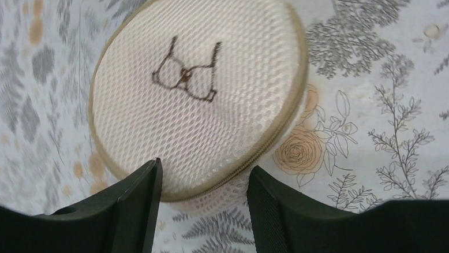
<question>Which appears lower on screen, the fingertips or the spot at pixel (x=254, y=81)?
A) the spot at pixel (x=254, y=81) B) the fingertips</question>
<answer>B) the fingertips</answer>
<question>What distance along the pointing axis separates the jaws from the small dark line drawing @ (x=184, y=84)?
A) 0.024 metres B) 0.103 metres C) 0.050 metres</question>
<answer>C) 0.050 metres</answer>
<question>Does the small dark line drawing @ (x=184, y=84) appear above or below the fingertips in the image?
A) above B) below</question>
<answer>A) above</answer>
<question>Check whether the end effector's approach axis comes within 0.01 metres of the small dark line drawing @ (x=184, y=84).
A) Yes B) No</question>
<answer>B) No</answer>
